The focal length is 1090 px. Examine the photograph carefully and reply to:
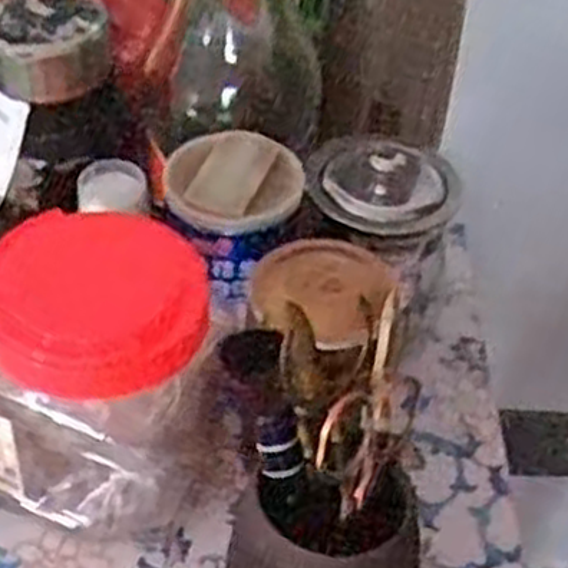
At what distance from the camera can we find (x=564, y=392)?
992mm

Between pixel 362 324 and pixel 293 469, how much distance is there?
0.223ft

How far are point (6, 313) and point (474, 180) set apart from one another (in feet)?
1.627

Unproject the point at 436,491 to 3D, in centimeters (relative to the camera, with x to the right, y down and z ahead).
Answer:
(7.4, 10.1, 54.3)

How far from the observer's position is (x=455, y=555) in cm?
51.8

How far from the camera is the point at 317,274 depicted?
48.0 cm

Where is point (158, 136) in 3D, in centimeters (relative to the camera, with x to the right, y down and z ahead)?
(-6.4, -7.5, 55.8)

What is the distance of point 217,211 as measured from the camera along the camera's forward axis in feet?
1.647

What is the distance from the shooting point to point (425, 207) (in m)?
0.544

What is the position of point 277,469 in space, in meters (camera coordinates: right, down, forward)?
(-0.003, 0.074, 0.433)

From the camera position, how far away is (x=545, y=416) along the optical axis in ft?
3.271

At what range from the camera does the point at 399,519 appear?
44.6 centimetres

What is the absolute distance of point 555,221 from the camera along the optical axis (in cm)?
87.8

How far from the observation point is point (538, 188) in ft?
2.790
